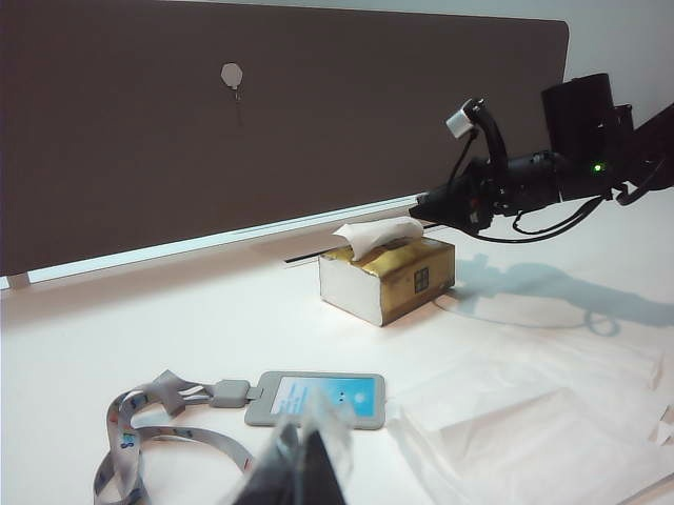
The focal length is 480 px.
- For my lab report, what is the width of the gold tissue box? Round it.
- The span of the gold tissue box from edge to edge is 3 in.
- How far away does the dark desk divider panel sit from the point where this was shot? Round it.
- The z-distance from the camera to the dark desk divider panel is 25 in.
